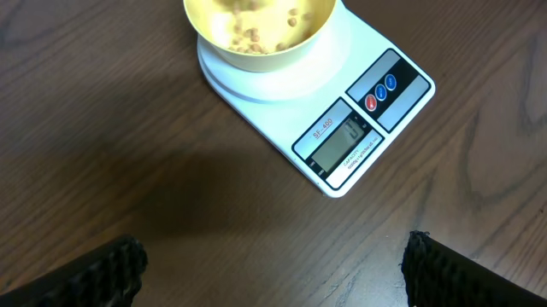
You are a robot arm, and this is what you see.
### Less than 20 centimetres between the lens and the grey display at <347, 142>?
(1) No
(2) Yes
1

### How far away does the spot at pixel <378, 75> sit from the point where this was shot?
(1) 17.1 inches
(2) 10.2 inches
2

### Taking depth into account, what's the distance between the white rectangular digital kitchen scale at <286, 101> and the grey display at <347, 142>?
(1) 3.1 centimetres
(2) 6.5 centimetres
2

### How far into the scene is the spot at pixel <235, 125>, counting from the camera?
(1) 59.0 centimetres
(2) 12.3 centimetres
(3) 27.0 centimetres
3

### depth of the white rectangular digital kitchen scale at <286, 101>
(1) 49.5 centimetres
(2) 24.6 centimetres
2

